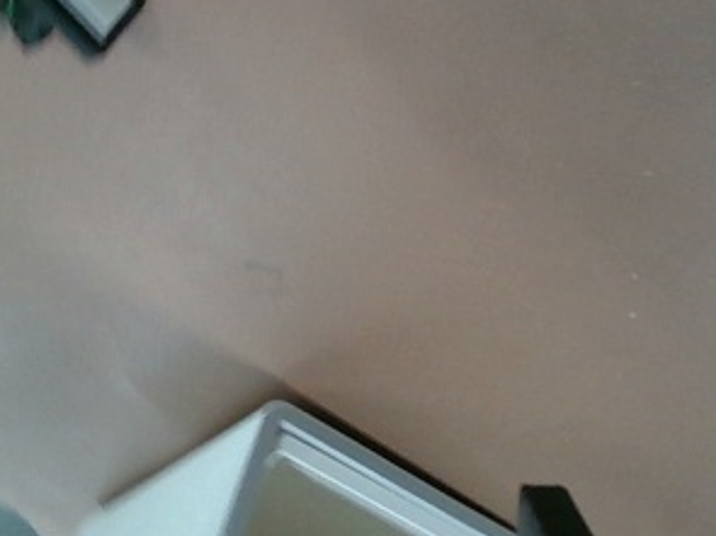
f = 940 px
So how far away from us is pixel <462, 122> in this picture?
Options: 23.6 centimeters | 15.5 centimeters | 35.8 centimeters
35.8 centimeters
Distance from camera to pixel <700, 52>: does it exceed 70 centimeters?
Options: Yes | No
No
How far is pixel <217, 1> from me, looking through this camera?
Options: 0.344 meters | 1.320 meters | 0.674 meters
0.344 meters
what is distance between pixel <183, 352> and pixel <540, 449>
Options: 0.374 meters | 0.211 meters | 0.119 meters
0.211 meters
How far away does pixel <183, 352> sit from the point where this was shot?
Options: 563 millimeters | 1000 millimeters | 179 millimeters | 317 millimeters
563 millimeters
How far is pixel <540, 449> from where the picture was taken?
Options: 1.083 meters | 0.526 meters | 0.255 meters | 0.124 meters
0.526 meters
